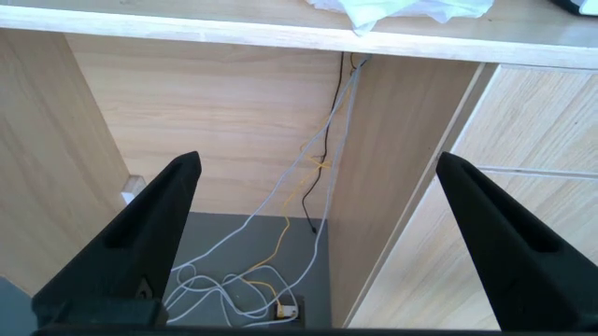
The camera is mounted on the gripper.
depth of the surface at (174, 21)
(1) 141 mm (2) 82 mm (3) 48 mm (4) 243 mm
4
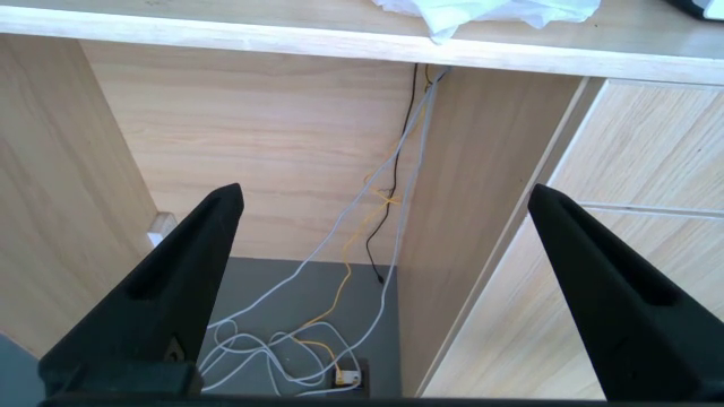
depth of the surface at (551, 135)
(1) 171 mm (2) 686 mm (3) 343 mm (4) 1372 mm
3
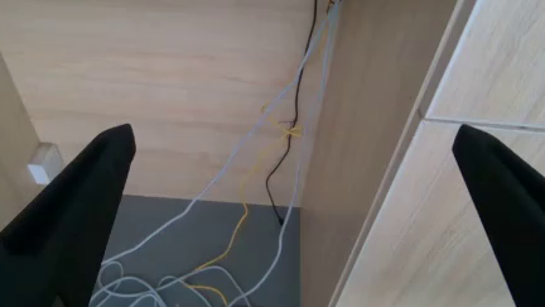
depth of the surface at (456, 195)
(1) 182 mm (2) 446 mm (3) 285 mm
2
